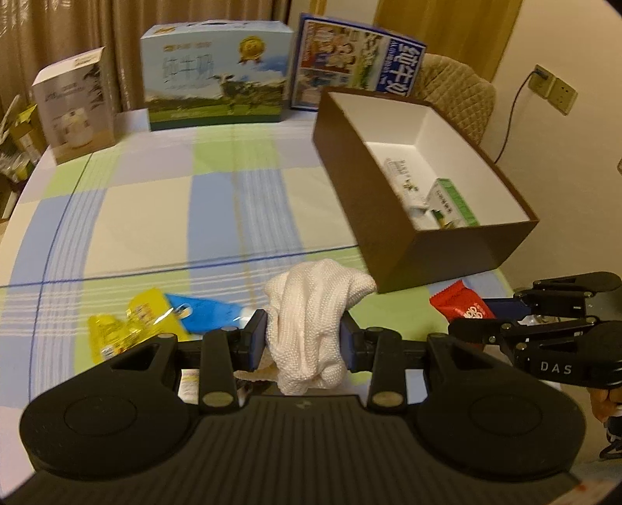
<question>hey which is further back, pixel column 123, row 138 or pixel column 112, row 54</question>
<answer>Pixel column 112, row 54 is further.</answer>
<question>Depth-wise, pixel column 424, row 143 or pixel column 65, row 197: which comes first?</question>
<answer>It's pixel column 65, row 197.</answer>
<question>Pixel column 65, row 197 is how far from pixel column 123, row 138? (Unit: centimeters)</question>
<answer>They're about 18.1 centimetres apart.</answer>
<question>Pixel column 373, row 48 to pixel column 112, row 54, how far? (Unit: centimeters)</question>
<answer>~120.7 centimetres</answer>
